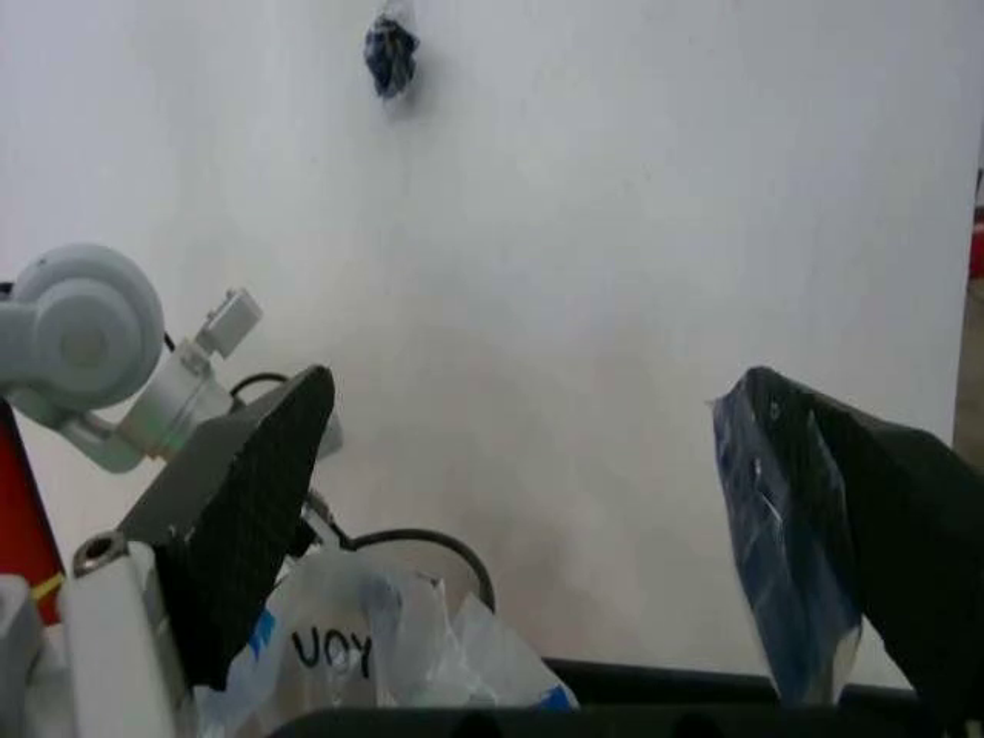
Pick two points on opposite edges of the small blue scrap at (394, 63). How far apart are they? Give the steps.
Physical size ≈ 5.5 cm
Edge pixels: (365, 43), (412, 75)
Apparent size = sqrt((412 - 365)^2 + (75 - 43)^2) = 57 px
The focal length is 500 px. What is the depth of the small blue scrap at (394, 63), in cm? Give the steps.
Distance from the camera = focal length * physical size / apparent size = 500 * 5.5 / 57 = 48.2 cm
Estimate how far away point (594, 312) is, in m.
0.54
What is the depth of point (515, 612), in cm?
64.9
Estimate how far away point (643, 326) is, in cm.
52.5
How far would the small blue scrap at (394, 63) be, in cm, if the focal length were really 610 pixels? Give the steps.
Distance from the camera = focal length * physical size / apparent size = 610 * 5.5 / 57 = 58.9 cm
